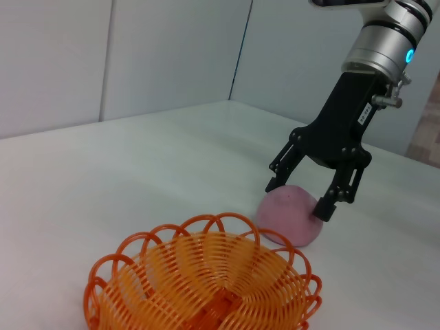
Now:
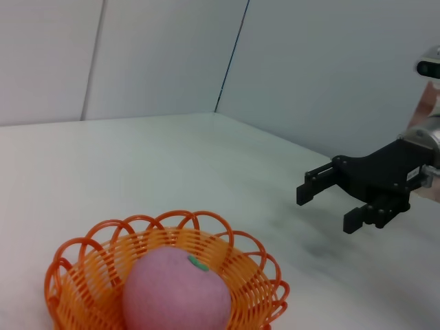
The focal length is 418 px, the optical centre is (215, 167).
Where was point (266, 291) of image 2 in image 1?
[298, 286]
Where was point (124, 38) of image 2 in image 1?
[133, 37]
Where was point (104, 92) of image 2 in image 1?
[117, 93]
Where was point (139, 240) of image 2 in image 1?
[168, 250]
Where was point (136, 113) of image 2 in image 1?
[151, 109]
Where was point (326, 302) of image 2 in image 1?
[356, 292]
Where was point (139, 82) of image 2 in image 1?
[151, 79]
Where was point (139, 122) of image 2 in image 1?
[155, 118]
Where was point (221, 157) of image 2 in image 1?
[239, 147]
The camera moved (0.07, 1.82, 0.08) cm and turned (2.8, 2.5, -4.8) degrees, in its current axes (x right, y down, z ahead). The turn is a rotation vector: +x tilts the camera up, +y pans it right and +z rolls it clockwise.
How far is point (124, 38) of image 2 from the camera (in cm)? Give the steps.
Same point in image 1: (133, 37)
Lens distortion: small
Corrected for the turn = (133, 37) rotated by (-2.8, -2.5, 4.8) degrees = (126, 51)
Shift in y = 51 - 38 = 13 px
Pixels from centre = 51 - 167 = -116 px
Depth = (focal length * move down - pixels from centre * move ahead) / shift = (418 * 1.82 - (-116) * 0.08) / 13 = (760.76 - (-9.28)) / 13 = 770.04 / 13 = 59.2 cm
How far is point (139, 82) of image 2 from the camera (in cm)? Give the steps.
Same point in image 1: (151, 79)
Lens distortion: small
Corrected for the turn = (151, 79) rotated by (-2.8, -2.5, 4.8) degrees = (140, 94)
Shift in y = 94 - 82 = 12 px
Pixels from centre = 94 - 167 = -73 px
Depth = (focal length * move down - pixels from centre * move ahead) / shift = (418 * 1.82 - (-73) * 0.08) / 12 = (760.76 - (-5.84)) / 12 = 766.6 / 12 = 63.9 cm
